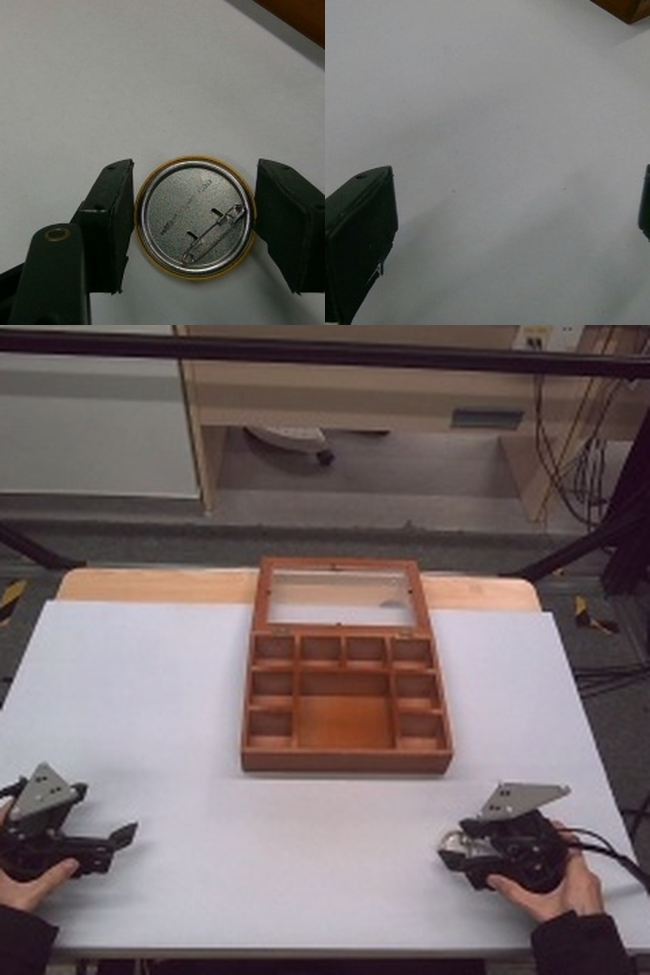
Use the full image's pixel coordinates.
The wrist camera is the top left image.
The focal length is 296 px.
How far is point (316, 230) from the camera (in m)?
0.067
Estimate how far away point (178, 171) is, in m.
0.096
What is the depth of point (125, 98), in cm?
13.8
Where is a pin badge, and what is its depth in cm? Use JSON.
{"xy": [194, 216], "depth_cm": 9.1}
